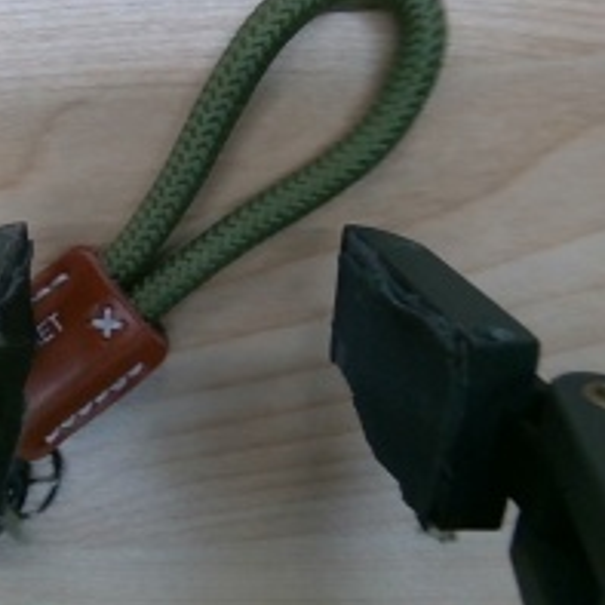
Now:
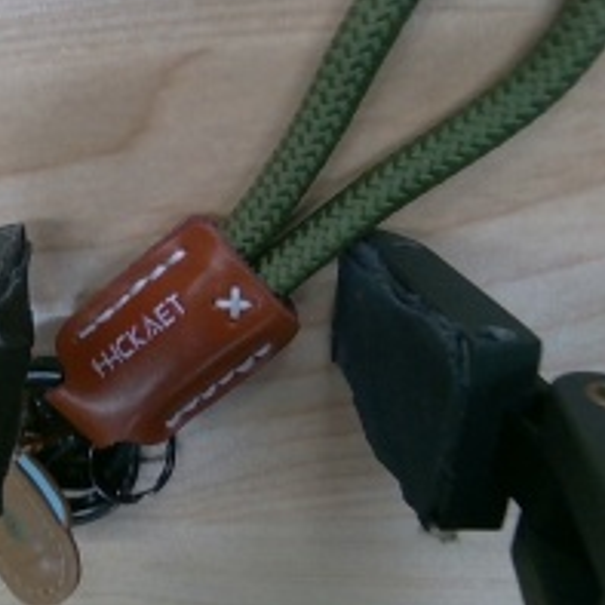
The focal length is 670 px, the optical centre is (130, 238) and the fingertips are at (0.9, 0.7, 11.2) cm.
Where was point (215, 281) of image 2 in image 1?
[91, 303]
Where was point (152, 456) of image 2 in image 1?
[43, 474]
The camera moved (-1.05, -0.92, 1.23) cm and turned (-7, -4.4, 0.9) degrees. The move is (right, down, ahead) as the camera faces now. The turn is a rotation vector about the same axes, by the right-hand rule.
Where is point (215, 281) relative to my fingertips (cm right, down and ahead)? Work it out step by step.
In image 1: (91, 303)
Lens distortion: small
Corrected for the turn = (91, 303) rotated by (7, 4.4, -0.9) degrees = (143, 221)
Shift in x = 143 − 215 = -72 px
Pixels from centre = 143 − 130 = 13 px
Depth = (focal length × move right − pixels from centre × move ahead) ÷ shift = (670 × (-1.05) − 13 × 1.23) ÷ (-72) = (-703.5 − 15.99) ÷ (-72) = -719.49 ÷ (-72) = 10.0 cm
Right of the camera = (x − centre x) × depth ÷ focal length = (215 − 130) × 10.0 ÷ 670 = 1.3 cm
Down from the camera = (y − centre y) × depth ÷ focal length = (281 − 238) × 10.0 ÷ 670 = 0.6 cm
From the fingertips = (right, down, depth) − fingertips = (1.3, 0.6, 10.0) − (0.9, 0.7, 11.2) = (0.4, -0.1, -1.2) cm
Would closing now pinch that exact spot? yes
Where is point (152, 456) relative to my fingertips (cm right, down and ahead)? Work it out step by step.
In image 1: (43, 474)
Lens distortion: small
Corrected for the turn = (43, 474) rotated by (7, 4.4, -0.9) degrees = (100, 385)
Shift in y = 385 − 456 = -71 px
Pixels from centre = 385 − 238 = 147 px
Depth = (focal length × move down − pixels from centre × move ahead) ÷ shift = (670 × (-0.92) − 147 × 1.23) ÷ (-71) = (-616.4 − 180.81) ÷ (-71) = -797.21 ÷ (-71) = 11.2 cm
Right of the camera = (x − centre x) × depth ÷ focal length = (152 − 130) × 11.2 ÷ 670 = 0.4 cm
Down from the camera = (y − centre y) × depth ÷ focal length = (456 − 238) × 11.2 ÷ 670 = 3.6 cm
From the fingertips = (right, down, depth) − fingertips = (0.4, 3.6, 11.2) − (0.9, 0.7, 11.2) = (-0.5, 2.9, 0.0) cm
Would closing now pinch that exact spot? no
